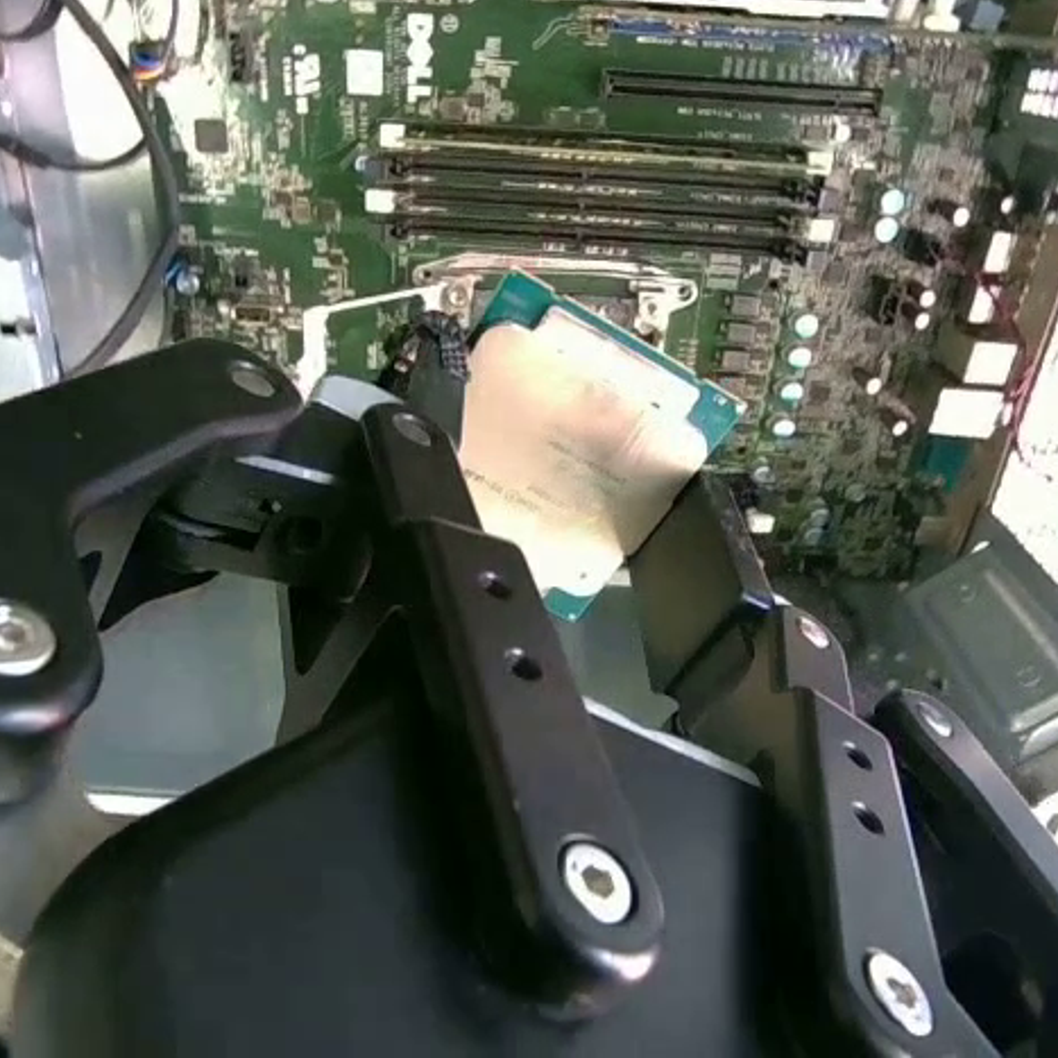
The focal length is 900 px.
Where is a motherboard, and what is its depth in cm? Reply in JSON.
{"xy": [737, 161], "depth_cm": 30.2}
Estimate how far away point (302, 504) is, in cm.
10.7
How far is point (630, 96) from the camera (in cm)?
29.5
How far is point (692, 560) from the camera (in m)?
0.148
